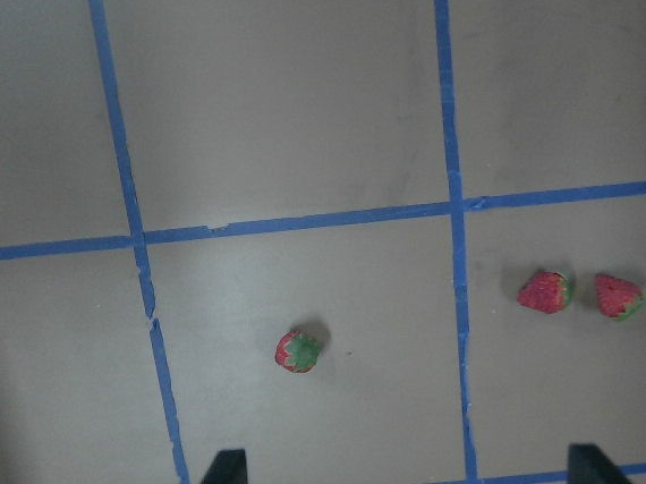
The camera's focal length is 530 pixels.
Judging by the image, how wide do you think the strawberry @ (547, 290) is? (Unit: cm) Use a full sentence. The breadth of the strawberry @ (547, 290) is about 3.3 centimeters.
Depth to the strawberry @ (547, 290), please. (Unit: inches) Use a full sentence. The range from the camera to the strawberry @ (547, 290) is 15.2 inches.
